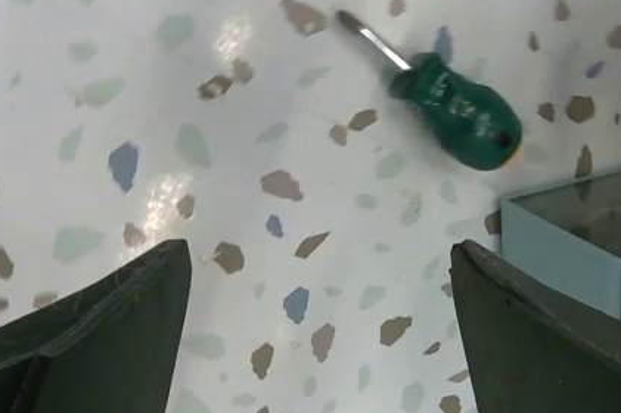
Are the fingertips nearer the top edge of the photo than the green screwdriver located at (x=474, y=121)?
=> No.
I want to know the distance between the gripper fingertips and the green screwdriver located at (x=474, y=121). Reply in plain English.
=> Distance from the fingertips to the green screwdriver located at (x=474, y=121): 12.2 cm.
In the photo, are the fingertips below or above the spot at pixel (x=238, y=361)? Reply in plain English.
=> The fingertips appear above the spot at pixel (x=238, y=361) in the photo.
